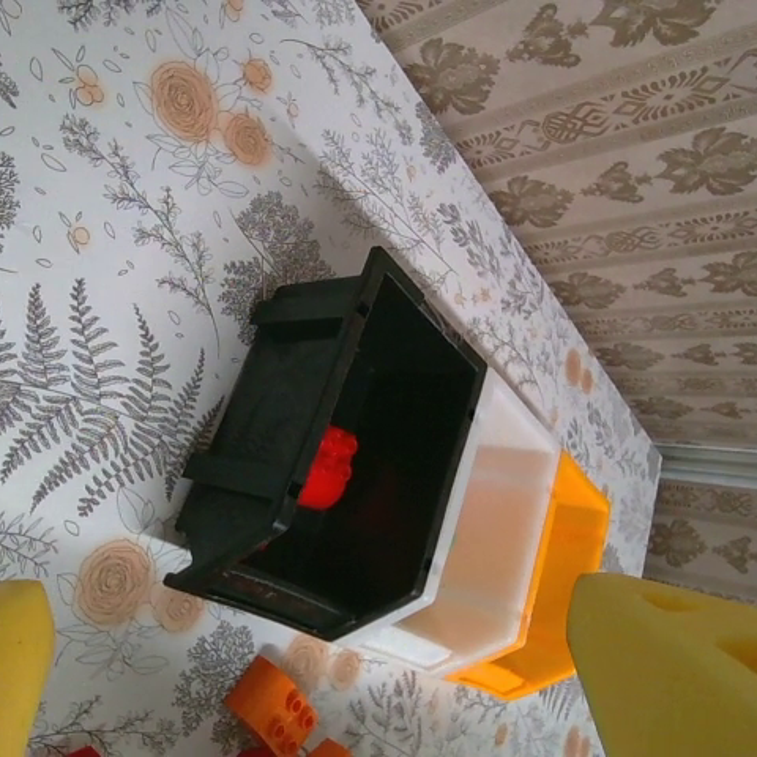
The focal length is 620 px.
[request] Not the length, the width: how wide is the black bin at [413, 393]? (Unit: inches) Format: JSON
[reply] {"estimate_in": 5.1}
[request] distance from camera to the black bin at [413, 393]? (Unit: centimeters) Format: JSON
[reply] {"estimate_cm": 38.0}
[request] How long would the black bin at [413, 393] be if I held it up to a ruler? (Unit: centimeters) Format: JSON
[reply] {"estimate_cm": 19.4}
